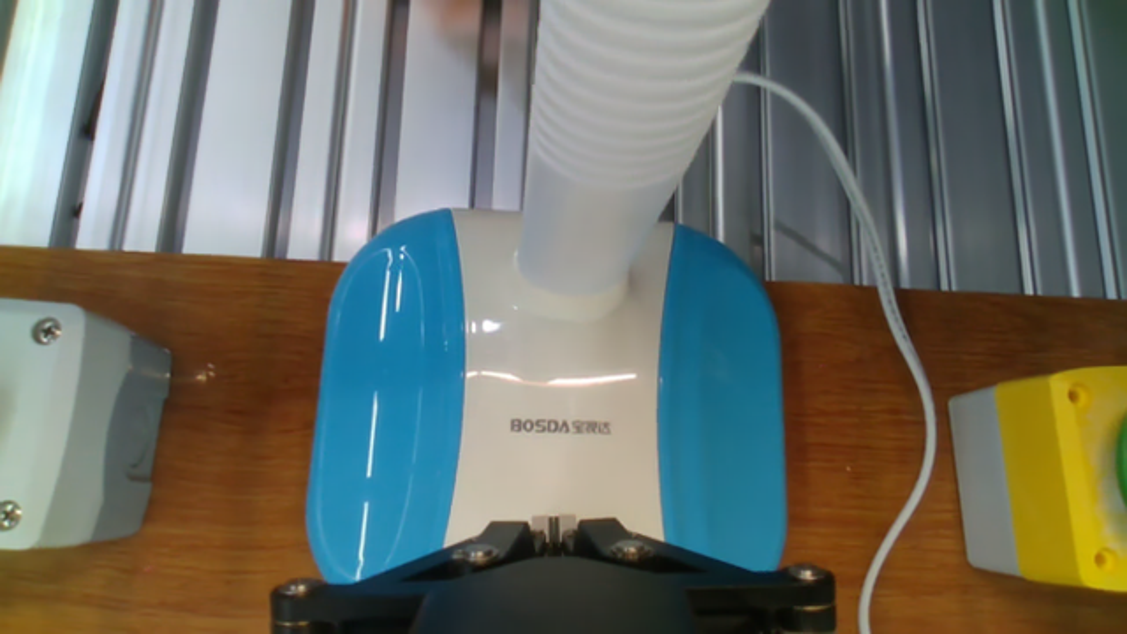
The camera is 310 mm above the table.
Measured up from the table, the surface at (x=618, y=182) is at 154 mm.
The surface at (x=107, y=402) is 49 mm above the table.
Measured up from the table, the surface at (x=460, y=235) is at 31 mm.
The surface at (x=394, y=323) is 32 mm above the table.
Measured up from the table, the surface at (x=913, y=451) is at 0 mm.
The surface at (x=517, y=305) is 36 mm above the table.
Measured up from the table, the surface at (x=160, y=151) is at 0 mm.
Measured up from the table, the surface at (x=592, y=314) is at 39 mm.
